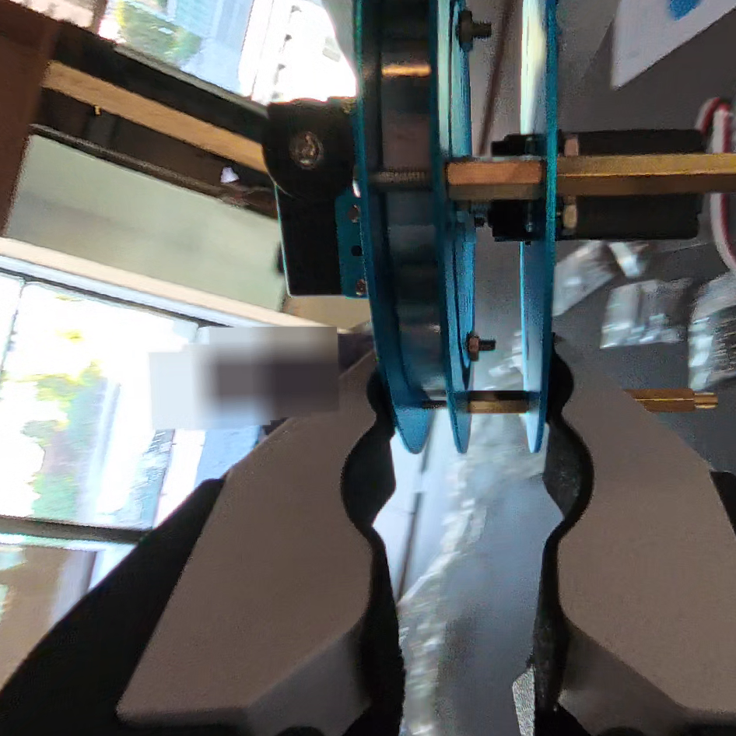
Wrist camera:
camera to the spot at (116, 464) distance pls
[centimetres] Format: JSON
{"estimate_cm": 348.3}
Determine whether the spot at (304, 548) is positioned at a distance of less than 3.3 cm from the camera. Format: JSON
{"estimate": false}
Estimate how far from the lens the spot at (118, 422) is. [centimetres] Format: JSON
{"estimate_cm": 349.7}
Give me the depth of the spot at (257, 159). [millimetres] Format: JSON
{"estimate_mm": 3294}
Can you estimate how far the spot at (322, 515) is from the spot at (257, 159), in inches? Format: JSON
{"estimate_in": 133.8}
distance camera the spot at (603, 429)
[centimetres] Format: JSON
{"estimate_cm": 9.7}
